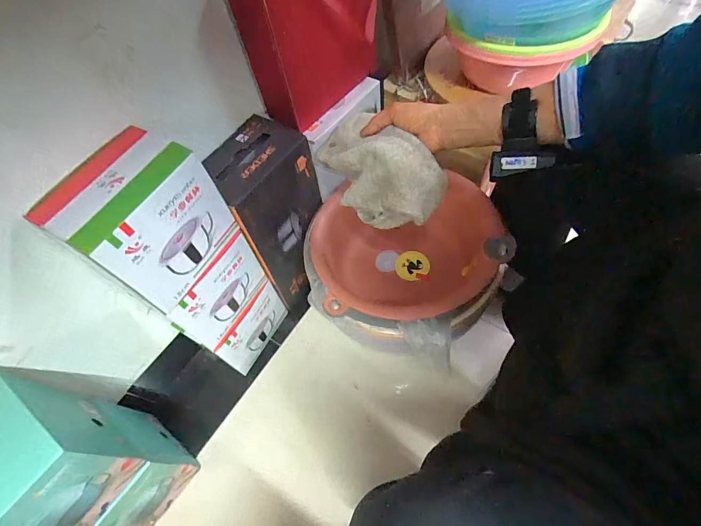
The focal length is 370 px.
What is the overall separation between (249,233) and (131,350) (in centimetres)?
31.4

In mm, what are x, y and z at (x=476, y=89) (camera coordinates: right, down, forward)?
(251, -346, 730)

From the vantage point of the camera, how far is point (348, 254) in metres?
0.780

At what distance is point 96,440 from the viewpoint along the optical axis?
485 mm

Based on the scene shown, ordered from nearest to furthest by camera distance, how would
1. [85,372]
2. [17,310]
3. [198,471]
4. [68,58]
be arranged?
[68,58], [17,310], [85,372], [198,471]

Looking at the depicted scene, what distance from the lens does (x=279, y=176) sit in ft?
2.037

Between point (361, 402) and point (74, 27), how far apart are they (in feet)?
2.338

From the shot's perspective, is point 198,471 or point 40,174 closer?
point 40,174

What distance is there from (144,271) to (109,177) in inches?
4.53

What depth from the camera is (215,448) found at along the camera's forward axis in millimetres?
723

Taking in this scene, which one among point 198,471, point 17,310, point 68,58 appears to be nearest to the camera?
point 68,58

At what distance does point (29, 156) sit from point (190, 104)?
20.1 centimetres

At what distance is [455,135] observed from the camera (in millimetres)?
459

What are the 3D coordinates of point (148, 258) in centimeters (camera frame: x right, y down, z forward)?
(-24.1, -0.5, 43.6)

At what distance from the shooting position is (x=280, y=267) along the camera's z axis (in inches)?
27.88

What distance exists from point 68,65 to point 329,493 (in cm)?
74.6

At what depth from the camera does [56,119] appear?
17.01 inches

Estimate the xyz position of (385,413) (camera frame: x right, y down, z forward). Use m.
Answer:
(0.070, 0.298, 0.725)

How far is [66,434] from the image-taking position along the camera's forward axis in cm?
43.7

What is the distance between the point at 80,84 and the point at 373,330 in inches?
19.54

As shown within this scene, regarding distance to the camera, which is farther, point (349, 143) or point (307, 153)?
point (307, 153)

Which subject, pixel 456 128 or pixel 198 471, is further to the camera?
pixel 198 471

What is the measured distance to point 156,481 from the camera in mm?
587
